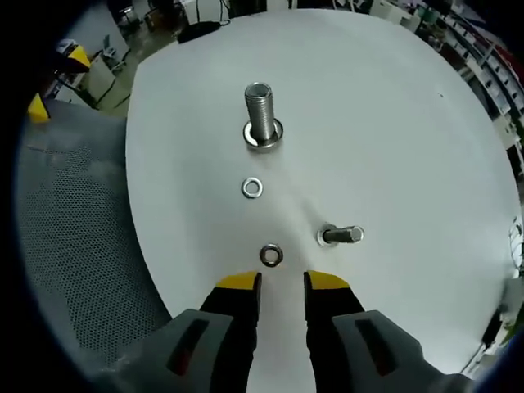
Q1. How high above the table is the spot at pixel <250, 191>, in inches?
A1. about 0.0 inches

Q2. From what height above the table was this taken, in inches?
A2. about 5.8 inches

